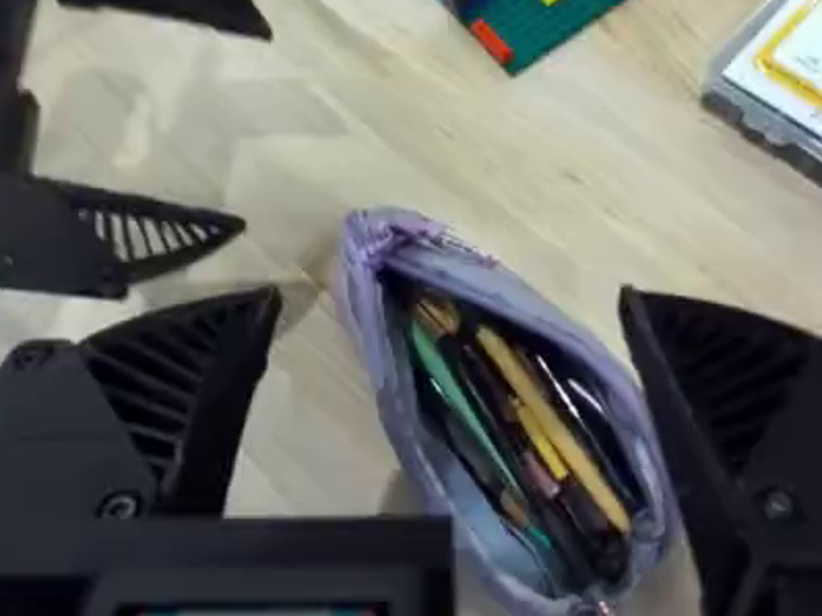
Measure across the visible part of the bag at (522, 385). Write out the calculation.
Physical size ~ 9.3 cm
Opposite edges: (403, 465), (594, 338)
Size in the image = sqrt((594 - 403)**2 + (465 - 338)**2) = 229 px
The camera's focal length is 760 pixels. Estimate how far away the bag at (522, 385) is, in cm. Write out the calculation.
Distance from the camera = focal length * physical size / size in the image = 760 * 9.3 / 229 = 30.9 cm
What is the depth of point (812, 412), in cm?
12.5
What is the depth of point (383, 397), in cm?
31.1
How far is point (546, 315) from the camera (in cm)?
31.2
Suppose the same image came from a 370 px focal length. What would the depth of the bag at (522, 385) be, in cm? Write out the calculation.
Distance from the camera = focal length * physical size / size in the image = 370 * 9.3 / 229 = 15.0 cm
